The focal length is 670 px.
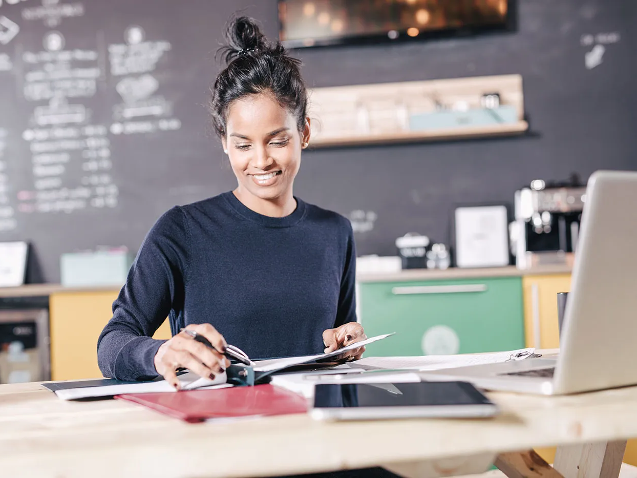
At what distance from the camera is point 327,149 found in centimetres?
358

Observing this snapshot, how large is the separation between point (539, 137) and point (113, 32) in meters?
2.38

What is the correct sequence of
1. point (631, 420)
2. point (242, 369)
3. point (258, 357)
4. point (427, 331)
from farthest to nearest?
point (427, 331) > point (258, 357) > point (242, 369) > point (631, 420)

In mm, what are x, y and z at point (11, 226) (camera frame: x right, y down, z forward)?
(-1705, -71, 3666)

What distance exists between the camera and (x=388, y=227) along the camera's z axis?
3568mm

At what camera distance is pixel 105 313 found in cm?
307

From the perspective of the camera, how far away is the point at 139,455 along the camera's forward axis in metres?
0.57

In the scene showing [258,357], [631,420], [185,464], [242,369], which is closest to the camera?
[185,464]

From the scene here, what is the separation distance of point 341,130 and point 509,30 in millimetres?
1034

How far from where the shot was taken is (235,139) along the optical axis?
56.4 inches

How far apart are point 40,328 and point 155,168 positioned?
106cm

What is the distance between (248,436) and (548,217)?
2833 millimetres

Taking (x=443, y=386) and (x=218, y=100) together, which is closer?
(x=443, y=386)

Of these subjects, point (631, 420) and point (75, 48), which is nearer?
point (631, 420)

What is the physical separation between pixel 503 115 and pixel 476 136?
7.1 inches

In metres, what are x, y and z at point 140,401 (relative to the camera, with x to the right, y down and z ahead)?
(-0.22, 0.20, 0.80)

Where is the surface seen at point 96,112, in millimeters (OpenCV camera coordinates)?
(-1228, -699, 3659)

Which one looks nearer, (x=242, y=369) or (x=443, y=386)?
(x=443, y=386)

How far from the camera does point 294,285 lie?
60.5 inches

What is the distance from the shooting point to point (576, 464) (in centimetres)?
113

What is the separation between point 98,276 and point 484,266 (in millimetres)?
1923

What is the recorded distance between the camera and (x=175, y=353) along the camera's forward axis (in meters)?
0.89

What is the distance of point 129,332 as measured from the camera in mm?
1189
